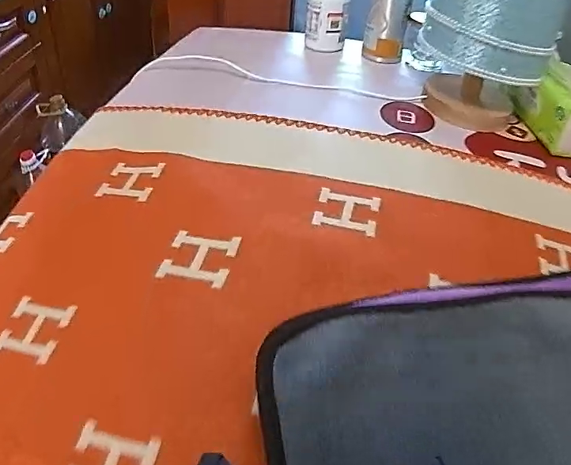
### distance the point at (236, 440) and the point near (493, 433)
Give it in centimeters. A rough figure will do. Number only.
14

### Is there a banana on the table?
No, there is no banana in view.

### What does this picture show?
A table covered with an orange cloth patterned with cream H shapes, with a dark grey fabric item in the foreground and a few household items at the far end.

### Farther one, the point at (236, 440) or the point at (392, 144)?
point at (392, 144)

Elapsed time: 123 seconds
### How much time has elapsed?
123 seconds

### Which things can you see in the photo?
I can see a patterned tablecloth, a grey fabric item with black edging, a white cable, bottles, a light blue object on a round wooden base, a green pack and wooden furniture.

